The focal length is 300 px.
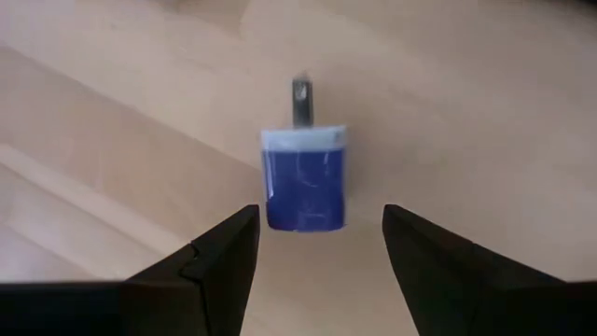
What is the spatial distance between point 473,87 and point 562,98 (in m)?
0.029

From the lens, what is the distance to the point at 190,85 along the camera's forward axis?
0.129m

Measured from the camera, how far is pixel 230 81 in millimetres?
125

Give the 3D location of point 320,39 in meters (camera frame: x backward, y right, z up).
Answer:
(-0.116, 0.009, 0.048)

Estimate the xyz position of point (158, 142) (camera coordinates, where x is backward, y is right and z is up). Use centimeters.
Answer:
(-13.7, -6.3, 1.1)

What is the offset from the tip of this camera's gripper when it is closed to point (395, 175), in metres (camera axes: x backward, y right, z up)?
(-0.010, 0.028, 0.015)

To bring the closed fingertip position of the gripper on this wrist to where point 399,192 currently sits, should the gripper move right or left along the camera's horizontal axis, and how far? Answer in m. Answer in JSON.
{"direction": "right", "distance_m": 0.030}

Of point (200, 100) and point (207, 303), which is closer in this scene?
point (207, 303)

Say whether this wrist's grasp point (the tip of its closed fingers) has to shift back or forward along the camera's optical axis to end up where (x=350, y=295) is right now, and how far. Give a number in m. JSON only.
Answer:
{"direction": "forward", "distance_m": 0.021}

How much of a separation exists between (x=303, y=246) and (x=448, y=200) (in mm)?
61

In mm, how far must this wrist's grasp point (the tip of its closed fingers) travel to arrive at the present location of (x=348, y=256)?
29

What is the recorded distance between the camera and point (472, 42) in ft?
0.348

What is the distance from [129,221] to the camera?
0.147m

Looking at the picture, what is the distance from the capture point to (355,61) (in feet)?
0.376

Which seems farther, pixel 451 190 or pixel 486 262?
pixel 451 190

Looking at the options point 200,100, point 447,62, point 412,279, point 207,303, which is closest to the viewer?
point 207,303

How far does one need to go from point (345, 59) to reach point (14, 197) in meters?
0.182

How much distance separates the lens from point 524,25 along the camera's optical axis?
0.102 meters

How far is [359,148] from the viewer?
0.120 metres

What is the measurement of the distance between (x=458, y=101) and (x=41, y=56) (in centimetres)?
18.4

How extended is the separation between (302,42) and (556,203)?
111mm

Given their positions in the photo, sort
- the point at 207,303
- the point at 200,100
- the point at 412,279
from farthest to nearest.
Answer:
the point at 200,100 > the point at 412,279 > the point at 207,303

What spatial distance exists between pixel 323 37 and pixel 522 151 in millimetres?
84

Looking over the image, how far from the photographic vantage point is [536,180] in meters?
0.109

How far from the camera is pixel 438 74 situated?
0.110 m

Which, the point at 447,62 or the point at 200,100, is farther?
the point at 200,100

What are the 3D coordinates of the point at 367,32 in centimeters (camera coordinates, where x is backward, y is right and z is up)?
(-11.2, 2.6, 5.0)
